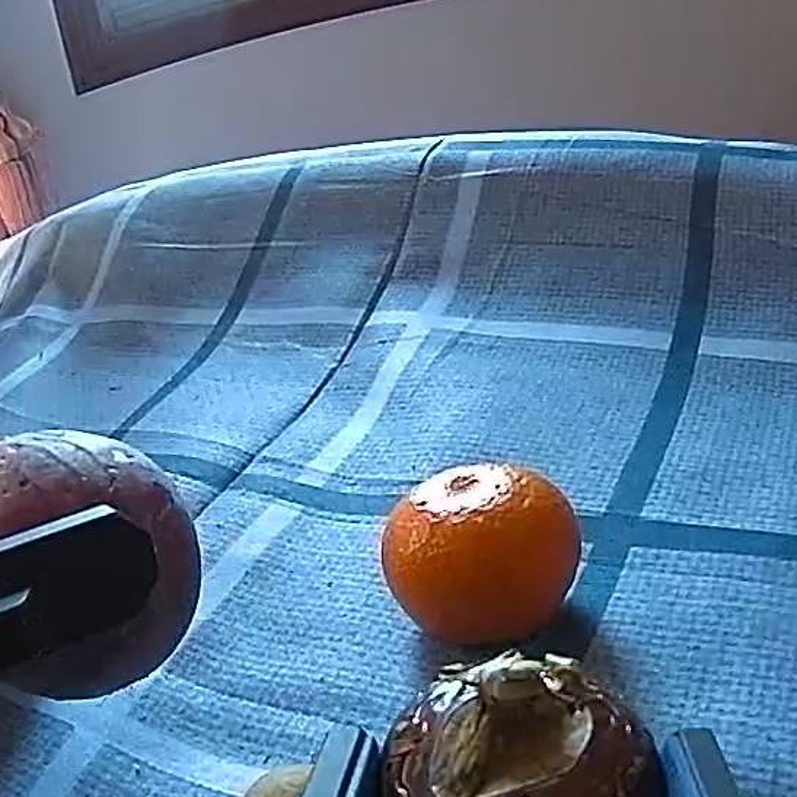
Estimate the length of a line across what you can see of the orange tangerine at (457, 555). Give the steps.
Actual size ≈ 4.8 cm
Edges: (379, 555), (580, 555)
Size in pixels = 580 - 379 = 201 px
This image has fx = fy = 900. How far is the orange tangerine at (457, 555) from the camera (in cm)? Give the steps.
Distance from the camera = focal length · actual size / size in pixels = 900 · 4.8 / 201 = 21.5 cm
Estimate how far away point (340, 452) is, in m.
0.300
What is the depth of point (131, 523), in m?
0.129
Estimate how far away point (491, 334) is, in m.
0.339
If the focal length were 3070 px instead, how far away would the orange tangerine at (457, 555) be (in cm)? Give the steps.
Distance from the camera = focal length · actual size / size in pixels = 3070 · 4.8 / 201 = 73.3 cm
